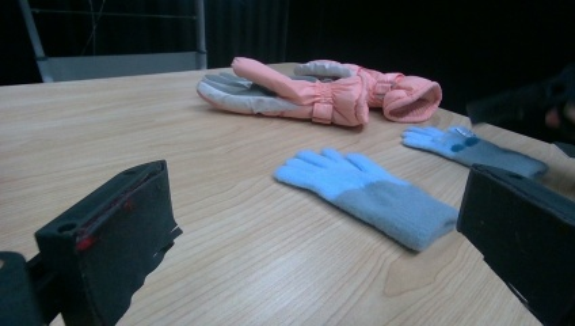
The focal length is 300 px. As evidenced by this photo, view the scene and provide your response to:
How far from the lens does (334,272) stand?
0.165m

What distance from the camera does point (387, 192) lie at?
217 millimetres

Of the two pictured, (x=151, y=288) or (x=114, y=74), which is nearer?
(x=151, y=288)

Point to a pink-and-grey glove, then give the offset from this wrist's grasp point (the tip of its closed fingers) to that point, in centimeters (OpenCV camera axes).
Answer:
(299, 95), offset (0.3, -8.3, 21.8)

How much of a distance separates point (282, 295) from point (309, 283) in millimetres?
17

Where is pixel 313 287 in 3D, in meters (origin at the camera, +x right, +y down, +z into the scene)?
(0.014, 0.065, 0.155)

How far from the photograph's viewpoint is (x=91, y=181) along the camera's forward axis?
21.6 centimetres

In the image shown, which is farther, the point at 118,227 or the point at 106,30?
the point at 106,30

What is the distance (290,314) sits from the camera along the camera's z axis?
141 millimetres

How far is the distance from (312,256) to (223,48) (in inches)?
69.92

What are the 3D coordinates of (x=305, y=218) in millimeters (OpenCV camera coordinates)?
(13, 38, 204)

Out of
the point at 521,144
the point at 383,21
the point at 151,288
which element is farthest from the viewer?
the point at 383,21

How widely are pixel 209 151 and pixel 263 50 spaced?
1.719 m

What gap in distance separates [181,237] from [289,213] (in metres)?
0.072

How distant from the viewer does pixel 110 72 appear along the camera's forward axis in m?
1.469

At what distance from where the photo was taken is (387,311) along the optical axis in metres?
0.147

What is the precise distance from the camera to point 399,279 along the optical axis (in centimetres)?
16.5

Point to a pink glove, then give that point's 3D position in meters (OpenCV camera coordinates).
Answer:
[407, 95], at (0.150, -0.084, 0.367)

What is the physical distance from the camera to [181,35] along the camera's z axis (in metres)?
1.599
